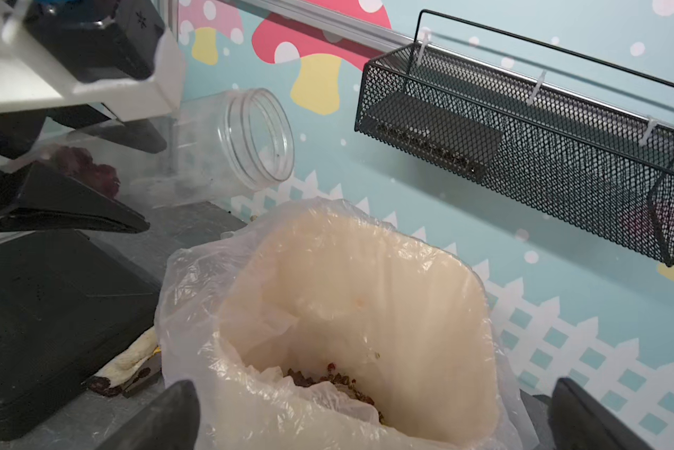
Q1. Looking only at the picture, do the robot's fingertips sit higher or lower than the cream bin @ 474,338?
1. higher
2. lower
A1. 2

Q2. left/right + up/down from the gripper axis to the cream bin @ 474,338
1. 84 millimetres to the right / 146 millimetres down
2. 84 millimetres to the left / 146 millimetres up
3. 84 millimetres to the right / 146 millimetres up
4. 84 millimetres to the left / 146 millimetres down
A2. 1

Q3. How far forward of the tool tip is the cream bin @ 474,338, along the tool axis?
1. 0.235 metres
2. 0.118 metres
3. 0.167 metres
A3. 3

